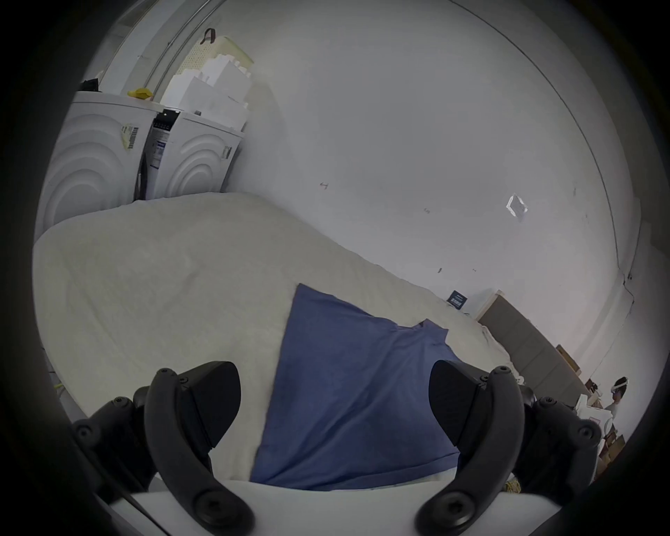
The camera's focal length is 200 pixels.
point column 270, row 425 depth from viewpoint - 21.0 centimeters
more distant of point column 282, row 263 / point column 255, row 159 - Point column 255, row 159
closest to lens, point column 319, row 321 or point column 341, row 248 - Point column 319, row 321
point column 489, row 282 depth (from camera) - 130.7 centimeters
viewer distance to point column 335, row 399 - 29.2 centimeters
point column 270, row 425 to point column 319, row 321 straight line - 26.8 centimeters
